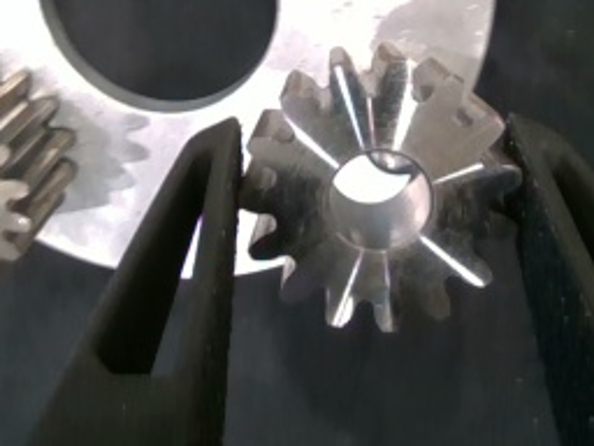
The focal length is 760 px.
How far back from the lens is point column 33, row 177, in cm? 15 centimetres.
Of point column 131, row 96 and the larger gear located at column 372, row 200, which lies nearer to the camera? The larger gear located at column 372, row 200.
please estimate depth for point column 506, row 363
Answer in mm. 198 millimetres.
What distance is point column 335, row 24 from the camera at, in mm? 152 millimetres.
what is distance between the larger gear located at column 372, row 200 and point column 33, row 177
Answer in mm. 78 millimetres.
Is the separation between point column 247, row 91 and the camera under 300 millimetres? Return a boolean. True
